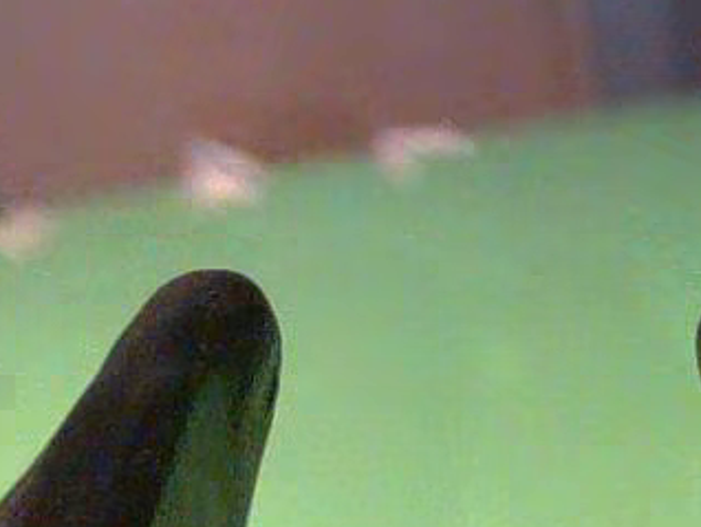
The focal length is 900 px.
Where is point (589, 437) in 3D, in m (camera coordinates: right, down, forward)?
(0.086, 0.062, 0.313)

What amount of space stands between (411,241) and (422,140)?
112mm

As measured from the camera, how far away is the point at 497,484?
30.9 cm

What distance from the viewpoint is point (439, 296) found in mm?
409

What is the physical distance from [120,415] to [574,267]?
1.132 feet

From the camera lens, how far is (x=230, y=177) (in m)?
0.56

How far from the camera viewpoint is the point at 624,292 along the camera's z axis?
0.37m

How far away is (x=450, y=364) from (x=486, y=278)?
2.30 inches

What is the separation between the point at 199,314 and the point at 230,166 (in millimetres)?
479

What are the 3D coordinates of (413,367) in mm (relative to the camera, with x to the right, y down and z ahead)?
(28, 43, 375)

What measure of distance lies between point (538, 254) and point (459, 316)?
2.06 inches

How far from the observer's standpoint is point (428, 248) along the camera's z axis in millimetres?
445

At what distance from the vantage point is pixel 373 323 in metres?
0.41

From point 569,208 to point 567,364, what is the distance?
0.11m

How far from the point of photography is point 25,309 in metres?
0.51

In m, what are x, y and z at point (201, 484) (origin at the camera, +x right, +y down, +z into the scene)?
(-0.012, 0.018, 0.076)

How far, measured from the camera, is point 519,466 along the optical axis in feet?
1.02

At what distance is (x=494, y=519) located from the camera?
29.7 centimetres
